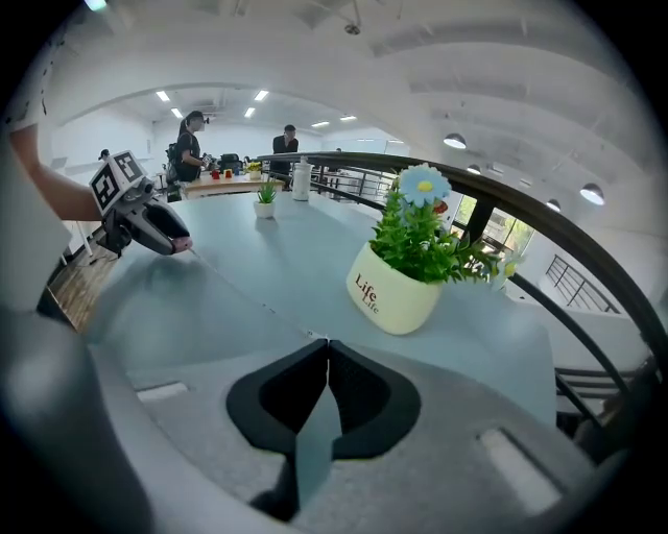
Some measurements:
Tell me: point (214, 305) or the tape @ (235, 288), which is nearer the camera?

point (214, 305)

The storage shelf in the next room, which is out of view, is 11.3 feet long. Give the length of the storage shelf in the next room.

The storage shelf is 11.3 feet long.

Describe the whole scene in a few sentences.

A light-coloured table in a large white room holds a potted plant with flowers, a smaller potted plant and a white container. Black gripper jaws are in the foreground, and another gripper with black-and-white square markers is on the left beside a person's arm. Two people in dark clothes stand in the background near another table, and a dark railing curves along the right.

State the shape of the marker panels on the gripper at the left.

The marker panels are roughly square.

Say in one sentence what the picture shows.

The picture shows a wide-angle view of a table with potted plants and two grippers in a bright, white room with people in the background.

